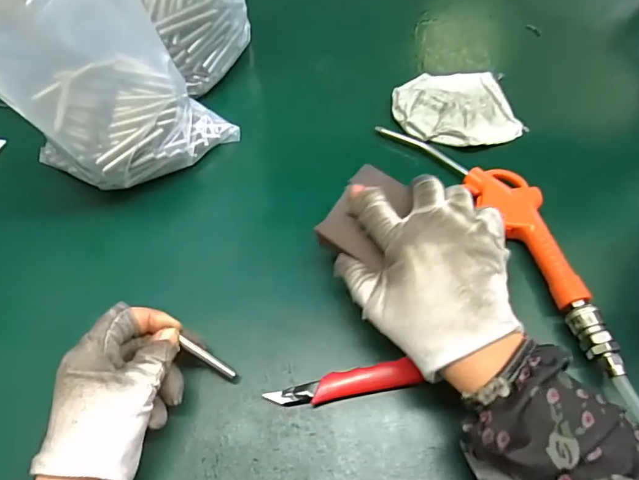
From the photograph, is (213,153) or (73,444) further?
(213,153)

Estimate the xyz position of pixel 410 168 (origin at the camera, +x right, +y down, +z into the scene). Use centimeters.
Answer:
(8.6, -6.7, 44.1)

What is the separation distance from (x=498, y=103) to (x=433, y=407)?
0.310 meters

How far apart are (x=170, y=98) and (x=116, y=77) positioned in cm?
6.6

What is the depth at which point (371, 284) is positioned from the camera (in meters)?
0.303

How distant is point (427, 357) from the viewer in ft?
0.893

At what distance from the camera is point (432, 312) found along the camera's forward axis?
27.1 cm

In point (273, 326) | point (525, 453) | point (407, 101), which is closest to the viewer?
point (525, 453)

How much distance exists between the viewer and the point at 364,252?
0.321 m

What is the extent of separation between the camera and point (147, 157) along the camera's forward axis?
1.295 feet

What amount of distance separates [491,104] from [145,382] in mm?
403

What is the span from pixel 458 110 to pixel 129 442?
391 millimetres

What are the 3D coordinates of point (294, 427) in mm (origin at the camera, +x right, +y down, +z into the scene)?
(-17, 128, 314)

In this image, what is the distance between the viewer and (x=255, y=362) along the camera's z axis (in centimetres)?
34.2

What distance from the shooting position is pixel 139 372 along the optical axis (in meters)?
0.287

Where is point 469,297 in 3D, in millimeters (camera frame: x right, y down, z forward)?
(89, 34, 272)

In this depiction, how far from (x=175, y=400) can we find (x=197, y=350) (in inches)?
1.38

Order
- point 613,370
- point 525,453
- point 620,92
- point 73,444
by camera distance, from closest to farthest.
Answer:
point 525,453 → point 73,444 → point 613,370 → point 620,92

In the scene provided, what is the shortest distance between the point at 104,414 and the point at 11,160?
31.3 centimetres

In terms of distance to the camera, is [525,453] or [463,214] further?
[463,214]

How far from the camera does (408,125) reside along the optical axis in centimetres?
44.9

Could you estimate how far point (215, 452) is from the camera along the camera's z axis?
0.309 meters

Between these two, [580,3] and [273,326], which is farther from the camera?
[580,3]
